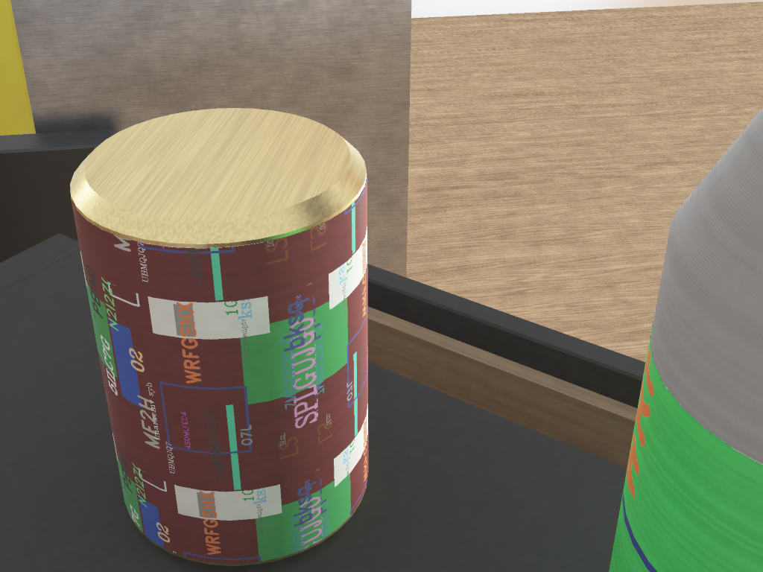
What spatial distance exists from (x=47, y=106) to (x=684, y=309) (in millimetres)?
1719

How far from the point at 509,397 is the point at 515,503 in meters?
0.119

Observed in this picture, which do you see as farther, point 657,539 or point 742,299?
point 657,539

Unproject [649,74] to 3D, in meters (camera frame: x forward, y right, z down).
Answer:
(4.149, 1.096, -0.865)

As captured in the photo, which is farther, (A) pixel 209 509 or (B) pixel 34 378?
(B) pixel 34 378

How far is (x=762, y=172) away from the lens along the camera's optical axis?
0.141 m

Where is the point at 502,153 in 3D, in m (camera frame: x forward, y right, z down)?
(3.493, 0.417, -0.458)

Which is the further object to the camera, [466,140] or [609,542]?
[466,140]

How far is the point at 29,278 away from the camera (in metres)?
0.416

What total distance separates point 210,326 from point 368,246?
1.739 meters

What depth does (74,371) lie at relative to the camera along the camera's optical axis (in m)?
0.362

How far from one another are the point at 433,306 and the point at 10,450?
184 millimetres

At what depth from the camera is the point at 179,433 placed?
256 millimetres

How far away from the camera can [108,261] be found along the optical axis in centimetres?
23.7

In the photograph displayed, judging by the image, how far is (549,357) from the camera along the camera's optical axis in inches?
16.19

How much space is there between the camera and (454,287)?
108.31 inches

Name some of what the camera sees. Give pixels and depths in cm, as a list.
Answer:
- can (231,327): 23.8 cm

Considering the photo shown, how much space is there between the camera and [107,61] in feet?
5.585
